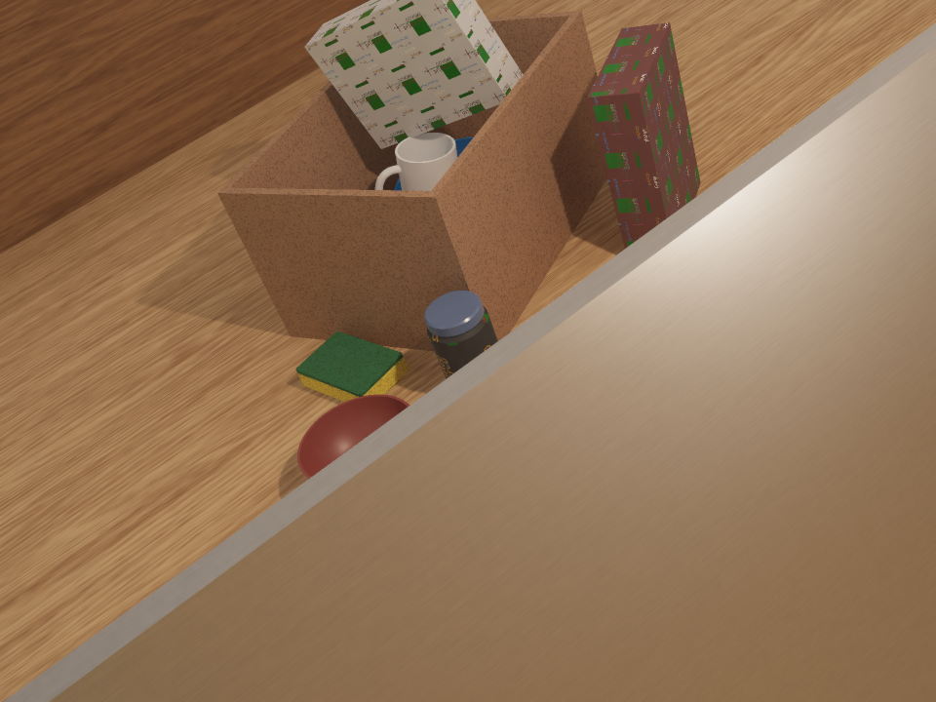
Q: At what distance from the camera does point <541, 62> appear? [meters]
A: 1.30 metres
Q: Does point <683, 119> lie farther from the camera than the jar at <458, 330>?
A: yes
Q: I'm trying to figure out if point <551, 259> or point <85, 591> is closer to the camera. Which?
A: point <85, 591>
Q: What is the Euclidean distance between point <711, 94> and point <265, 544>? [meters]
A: 1.19 metres
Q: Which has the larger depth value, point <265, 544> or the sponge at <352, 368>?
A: the sponge at <352, 368>
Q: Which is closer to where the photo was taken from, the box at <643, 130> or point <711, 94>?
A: the box at <643, 130>
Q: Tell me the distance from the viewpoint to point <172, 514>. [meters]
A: 1.22 metres
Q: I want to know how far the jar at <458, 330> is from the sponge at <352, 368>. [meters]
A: 0.18 metres
